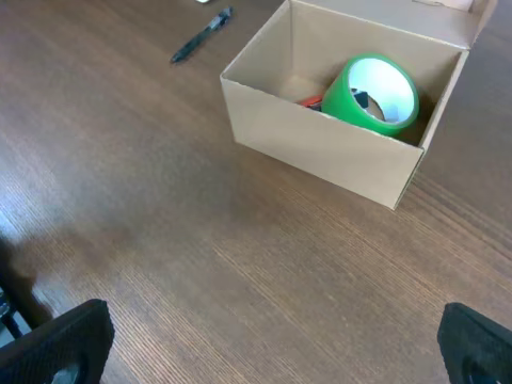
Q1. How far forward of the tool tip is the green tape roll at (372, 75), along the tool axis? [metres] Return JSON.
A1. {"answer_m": 0.311}

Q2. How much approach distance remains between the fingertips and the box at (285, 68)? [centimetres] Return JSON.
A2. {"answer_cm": 38.5}

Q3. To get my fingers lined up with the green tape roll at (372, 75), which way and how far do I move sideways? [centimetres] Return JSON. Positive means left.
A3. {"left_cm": -10.0}

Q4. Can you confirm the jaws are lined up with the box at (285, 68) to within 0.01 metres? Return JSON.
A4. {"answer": false}

